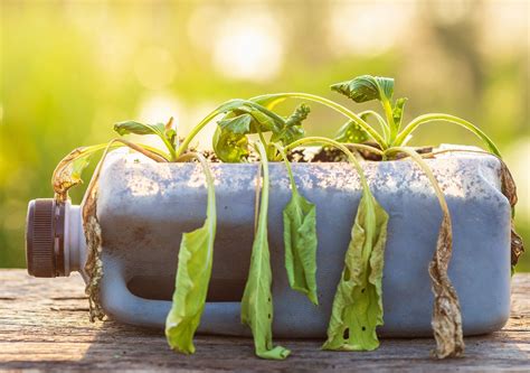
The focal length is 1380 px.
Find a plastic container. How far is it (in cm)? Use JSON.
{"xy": [337, 195], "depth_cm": 70.3}
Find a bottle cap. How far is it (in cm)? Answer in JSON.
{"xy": [45, 238], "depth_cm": 71.9}
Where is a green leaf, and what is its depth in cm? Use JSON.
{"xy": [262, 281], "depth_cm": 67.1}
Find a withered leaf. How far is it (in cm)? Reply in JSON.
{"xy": [445, 298], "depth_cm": 67.8}
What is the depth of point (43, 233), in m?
0.719
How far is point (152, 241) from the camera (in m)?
0.703
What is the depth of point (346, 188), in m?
0.705
